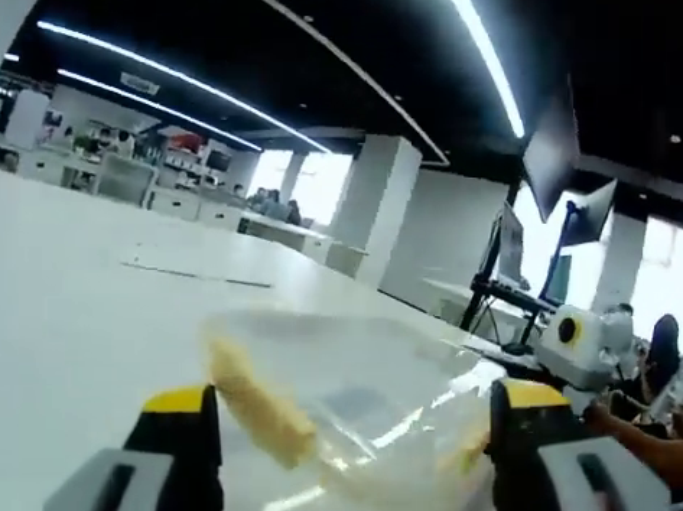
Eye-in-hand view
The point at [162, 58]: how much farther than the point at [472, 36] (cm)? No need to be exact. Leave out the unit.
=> 164
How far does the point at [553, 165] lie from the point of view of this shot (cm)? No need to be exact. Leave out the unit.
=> 80
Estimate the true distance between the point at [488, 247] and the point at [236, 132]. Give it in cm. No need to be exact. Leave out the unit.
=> 578
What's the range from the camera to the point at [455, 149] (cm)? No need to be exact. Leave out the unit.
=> 424
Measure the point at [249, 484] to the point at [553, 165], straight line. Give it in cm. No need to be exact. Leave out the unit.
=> 109
